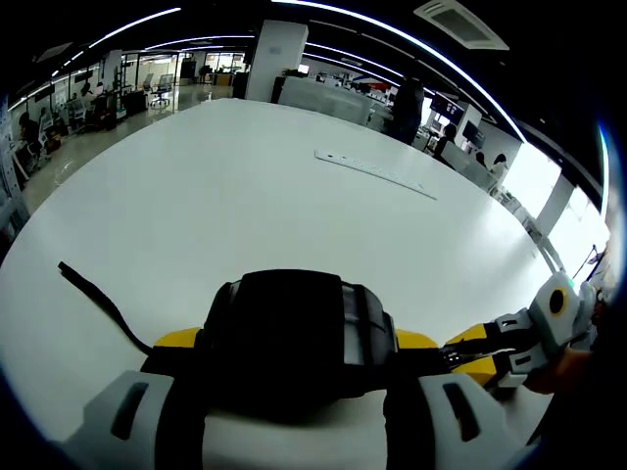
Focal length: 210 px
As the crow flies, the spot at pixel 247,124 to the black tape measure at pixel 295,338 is 52 cm.
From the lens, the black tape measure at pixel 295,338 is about 6 cm away.
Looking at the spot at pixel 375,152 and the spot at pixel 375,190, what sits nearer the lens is the spot at pixel 375,190.
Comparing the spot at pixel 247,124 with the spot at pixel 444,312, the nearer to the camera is the spot at pixel 444,312.
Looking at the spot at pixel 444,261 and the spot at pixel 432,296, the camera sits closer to the spot at pixel 432,296.
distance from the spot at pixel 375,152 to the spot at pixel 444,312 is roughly 48 cm
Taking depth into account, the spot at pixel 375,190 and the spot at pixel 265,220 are 21 cm apart.
